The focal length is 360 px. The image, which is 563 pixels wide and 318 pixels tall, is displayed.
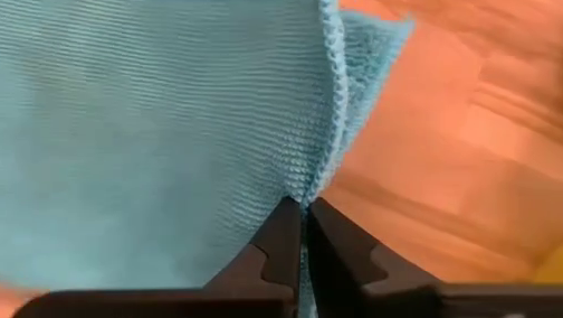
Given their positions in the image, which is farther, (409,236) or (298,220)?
(409,236)

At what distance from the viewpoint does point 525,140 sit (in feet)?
0.57

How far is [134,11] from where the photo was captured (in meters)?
0.16

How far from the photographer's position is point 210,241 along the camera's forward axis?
6.45 inches

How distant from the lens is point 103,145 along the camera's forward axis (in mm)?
168

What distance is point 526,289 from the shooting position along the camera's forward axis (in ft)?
0.12

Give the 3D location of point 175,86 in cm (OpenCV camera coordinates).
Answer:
(-4.9, -3.3, 16.5)

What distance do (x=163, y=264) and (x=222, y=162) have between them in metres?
0.06

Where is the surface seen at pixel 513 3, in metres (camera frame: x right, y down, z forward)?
(0.107, -0.072, 0.169)

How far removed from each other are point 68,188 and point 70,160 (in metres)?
0.01

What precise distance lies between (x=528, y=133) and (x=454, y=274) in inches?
3.00

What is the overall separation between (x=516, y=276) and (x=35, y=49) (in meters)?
0.25

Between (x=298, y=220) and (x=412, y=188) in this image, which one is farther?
(x=412, y=188)

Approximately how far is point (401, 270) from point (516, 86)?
0.492 ft

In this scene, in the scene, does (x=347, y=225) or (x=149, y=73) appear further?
(x=149, y=73)

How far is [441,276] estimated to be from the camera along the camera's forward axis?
0.588 ft

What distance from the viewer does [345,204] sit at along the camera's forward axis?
6.89 inches

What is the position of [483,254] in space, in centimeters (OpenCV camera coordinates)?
(9.8, 4.6, 17.9)

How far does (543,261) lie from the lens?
0.18 m

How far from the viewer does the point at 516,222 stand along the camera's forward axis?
6.99 inches

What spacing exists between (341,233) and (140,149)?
12.0cm
